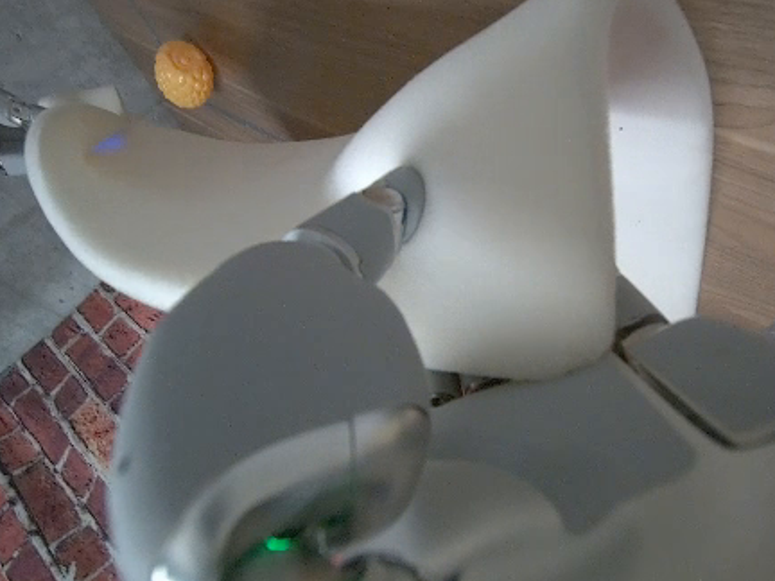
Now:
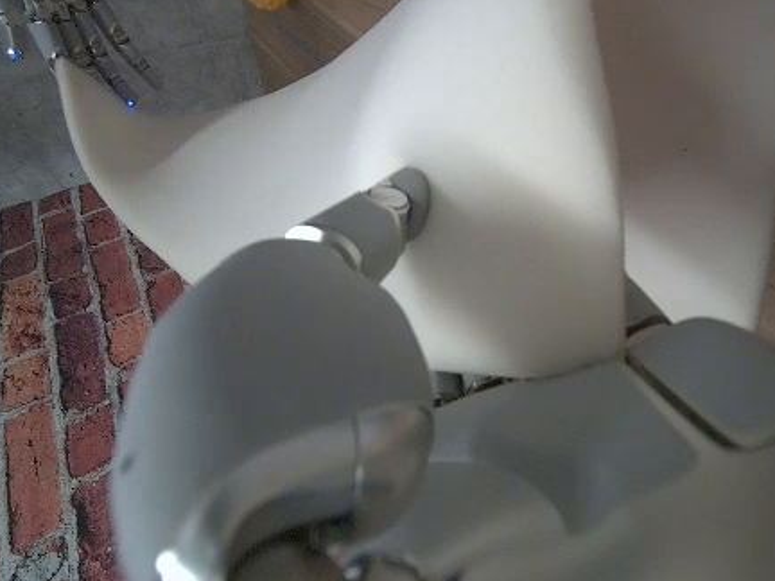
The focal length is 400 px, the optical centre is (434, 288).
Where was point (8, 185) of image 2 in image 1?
[11, 335]
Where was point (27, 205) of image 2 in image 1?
[42, 345]
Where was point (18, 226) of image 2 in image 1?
[47, 366]
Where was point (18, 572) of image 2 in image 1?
out of view
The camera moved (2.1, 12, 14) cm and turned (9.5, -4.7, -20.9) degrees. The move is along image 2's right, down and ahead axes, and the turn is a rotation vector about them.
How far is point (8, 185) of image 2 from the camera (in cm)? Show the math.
In image 1: (11, 335)
Lens distortion: small, but non-square pixels can throw off triangulation
Estimated depth ≈ 87.2 cm
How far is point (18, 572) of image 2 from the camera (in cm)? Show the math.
In image 1: out of view, so can't triangulate
Estimated depth ≈ 46.5 cm
